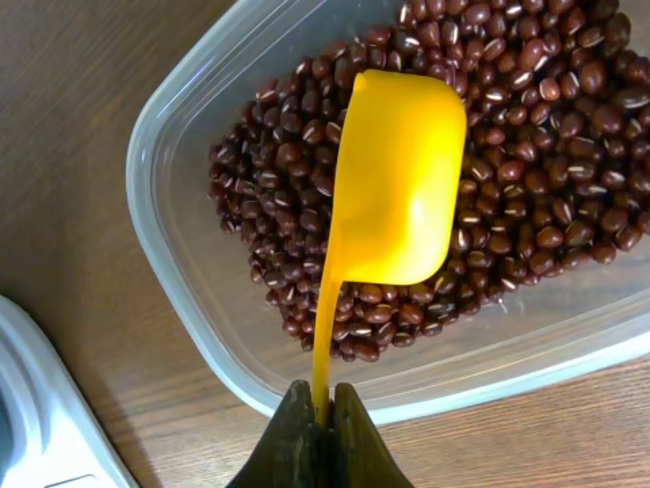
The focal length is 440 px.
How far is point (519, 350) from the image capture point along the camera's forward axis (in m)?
0.111

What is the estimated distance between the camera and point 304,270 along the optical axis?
0.151 meters

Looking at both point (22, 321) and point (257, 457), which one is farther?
point (22, 321)

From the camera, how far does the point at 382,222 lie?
0.361 ft

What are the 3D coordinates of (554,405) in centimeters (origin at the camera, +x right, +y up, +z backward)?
(9.5, -6.7, -18.0)

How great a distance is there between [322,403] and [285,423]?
0.014 m

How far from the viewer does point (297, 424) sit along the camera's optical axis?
0.237 feet

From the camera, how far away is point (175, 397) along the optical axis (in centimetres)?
27.1

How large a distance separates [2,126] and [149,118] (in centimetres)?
20.9

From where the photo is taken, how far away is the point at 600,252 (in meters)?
0.119

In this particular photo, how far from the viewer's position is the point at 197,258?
0.151m

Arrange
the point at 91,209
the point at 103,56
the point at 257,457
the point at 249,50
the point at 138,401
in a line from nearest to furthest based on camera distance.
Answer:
the point at 257,457 < the point at 249,50 < the point at 103,56 < the point at 91,209 < the point at 138,401

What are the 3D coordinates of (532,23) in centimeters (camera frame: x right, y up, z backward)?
(5.8, 6.1, -12.0)

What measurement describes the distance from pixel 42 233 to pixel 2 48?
11.1 centimetres

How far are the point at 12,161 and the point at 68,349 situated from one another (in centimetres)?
12.8

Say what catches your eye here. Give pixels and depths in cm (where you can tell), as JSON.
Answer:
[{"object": "yellow plastic scoop", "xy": [398, 161], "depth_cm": 10.8}, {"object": "clear rectangular plastic tub", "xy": [159, 149]}]

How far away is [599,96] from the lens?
12.1 cm

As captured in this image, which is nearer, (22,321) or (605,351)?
(605,351)
